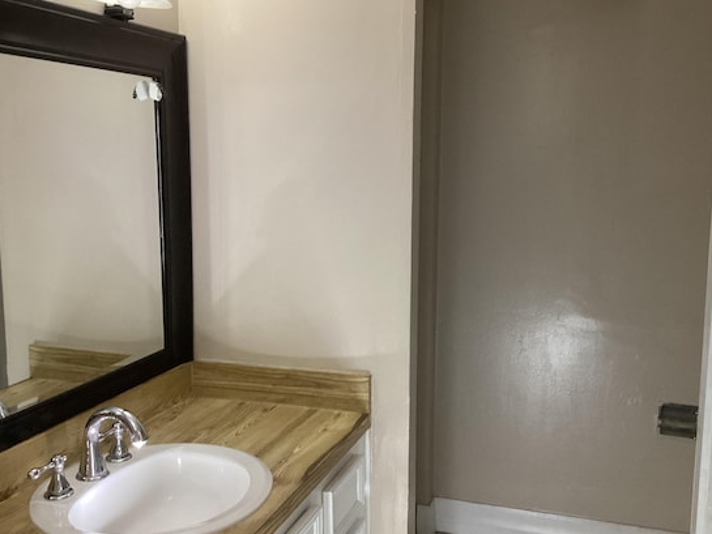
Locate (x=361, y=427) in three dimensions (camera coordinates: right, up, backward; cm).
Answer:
(1, -42, -211)

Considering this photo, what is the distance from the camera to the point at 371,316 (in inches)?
84.8

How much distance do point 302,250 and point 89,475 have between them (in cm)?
82

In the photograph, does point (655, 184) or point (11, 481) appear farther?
point (655, 184)

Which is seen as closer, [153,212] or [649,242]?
[153,212]

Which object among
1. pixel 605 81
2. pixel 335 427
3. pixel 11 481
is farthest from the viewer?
pixel 605 81

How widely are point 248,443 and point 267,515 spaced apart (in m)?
0.40

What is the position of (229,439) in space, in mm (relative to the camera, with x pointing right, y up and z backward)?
(-308, -419, -1949)

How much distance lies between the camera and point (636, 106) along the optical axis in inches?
108

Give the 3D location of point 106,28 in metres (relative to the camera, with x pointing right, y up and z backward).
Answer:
(-0.57, 0.55, -1.84)

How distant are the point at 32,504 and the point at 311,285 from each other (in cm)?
92

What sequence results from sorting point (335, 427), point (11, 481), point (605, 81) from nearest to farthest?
point (11, 481), point (335, 427), point (605, 81)

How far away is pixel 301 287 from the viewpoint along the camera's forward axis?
7.24 ft

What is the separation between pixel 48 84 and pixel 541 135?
68.8 inches

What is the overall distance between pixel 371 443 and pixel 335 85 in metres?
0.98

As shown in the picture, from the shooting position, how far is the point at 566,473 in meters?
3.04

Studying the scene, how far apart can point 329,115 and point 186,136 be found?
41 cm

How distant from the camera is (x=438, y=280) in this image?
121 inches

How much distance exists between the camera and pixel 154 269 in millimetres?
2145

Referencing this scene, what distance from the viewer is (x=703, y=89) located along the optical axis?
268 cm

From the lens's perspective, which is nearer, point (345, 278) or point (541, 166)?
point (345, 278)

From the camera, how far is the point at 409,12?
201cm

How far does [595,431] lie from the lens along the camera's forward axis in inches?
117
